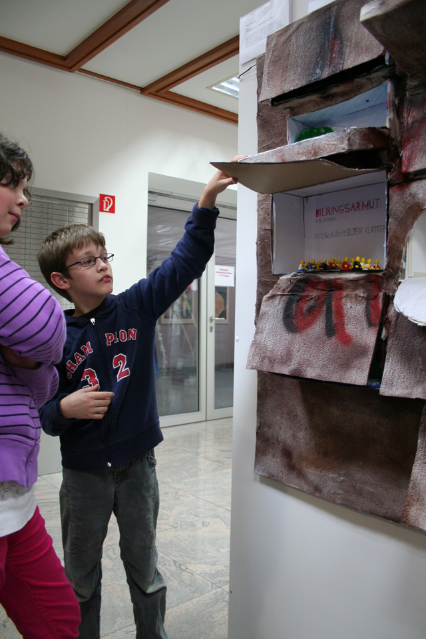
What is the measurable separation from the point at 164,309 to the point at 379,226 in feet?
2.07

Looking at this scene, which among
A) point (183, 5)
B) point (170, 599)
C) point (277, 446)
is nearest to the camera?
point (277, 446)

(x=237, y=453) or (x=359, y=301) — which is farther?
(x=237, y=453)

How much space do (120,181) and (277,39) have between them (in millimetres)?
2645

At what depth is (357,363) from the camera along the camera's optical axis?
1016 mm

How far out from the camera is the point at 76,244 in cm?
139

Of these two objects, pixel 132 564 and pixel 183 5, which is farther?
pixel 183 5

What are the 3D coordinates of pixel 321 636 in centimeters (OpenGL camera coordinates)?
(27, -79, -124)

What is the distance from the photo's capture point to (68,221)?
344cm

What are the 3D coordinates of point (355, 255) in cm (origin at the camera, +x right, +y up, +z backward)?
(35, 16, -121)

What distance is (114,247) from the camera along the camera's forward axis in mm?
3684

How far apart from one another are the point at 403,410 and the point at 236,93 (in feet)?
11.4

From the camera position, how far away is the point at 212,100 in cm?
399

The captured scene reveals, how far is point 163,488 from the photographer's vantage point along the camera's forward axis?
312 cm

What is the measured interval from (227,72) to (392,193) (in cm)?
288

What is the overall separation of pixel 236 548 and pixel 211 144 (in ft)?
11.6

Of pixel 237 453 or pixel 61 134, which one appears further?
pixel 61 134

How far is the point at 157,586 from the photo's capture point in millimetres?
1405

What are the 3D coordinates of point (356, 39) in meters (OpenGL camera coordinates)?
(0.30, 0.60, -1.05)

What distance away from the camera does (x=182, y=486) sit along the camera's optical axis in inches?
124

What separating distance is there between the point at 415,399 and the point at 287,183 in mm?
570

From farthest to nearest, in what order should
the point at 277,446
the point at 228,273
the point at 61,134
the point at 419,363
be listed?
1. the point at 228,273
2. the point at 61,134
3. the point at 277,446
4. the point at 419,363

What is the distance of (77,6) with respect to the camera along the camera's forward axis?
8.91 ft
